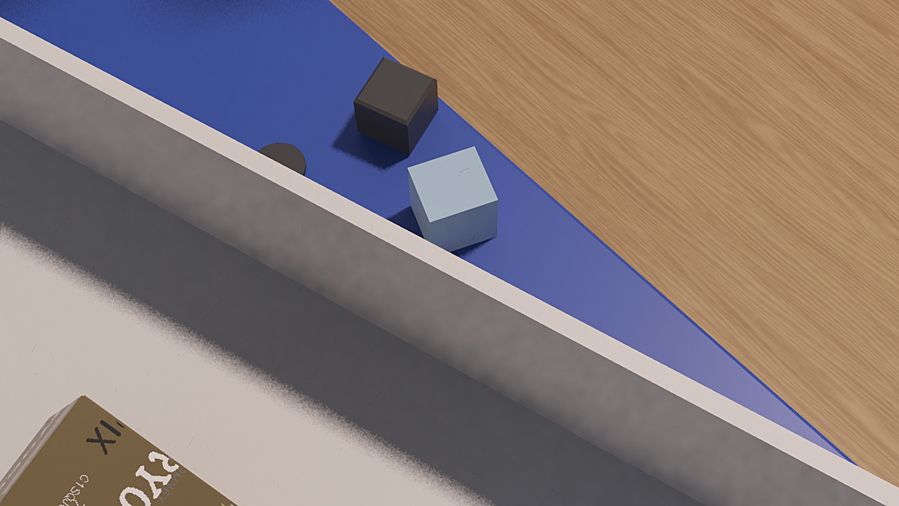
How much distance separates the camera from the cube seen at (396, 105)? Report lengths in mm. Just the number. 507
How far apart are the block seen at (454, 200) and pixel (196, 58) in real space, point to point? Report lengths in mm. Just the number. 132
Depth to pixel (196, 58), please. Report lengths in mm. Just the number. 546
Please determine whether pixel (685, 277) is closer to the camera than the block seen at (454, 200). Nope.
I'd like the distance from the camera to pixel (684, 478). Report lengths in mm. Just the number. 446
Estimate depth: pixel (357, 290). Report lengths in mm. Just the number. 468
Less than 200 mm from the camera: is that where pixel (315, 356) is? Nope.
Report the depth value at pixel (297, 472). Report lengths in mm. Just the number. 463
